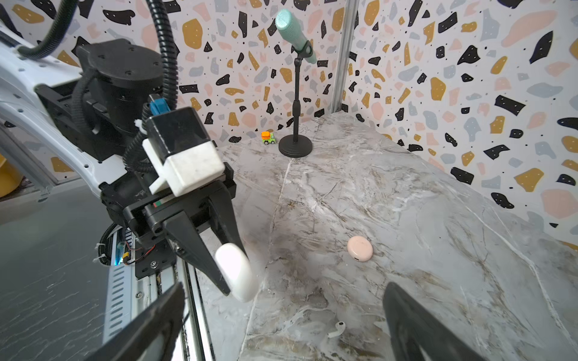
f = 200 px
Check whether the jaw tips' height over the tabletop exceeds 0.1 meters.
Yep.
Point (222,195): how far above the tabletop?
~0.245 meters.
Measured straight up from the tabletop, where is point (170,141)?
~0.323 meters.
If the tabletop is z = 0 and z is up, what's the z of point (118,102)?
~0.319 meters.
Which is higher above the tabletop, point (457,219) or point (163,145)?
Point (163,145).
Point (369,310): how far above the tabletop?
~0.000 meters.
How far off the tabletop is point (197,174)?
~0.305 meters.
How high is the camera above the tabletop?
~0.389 meters.
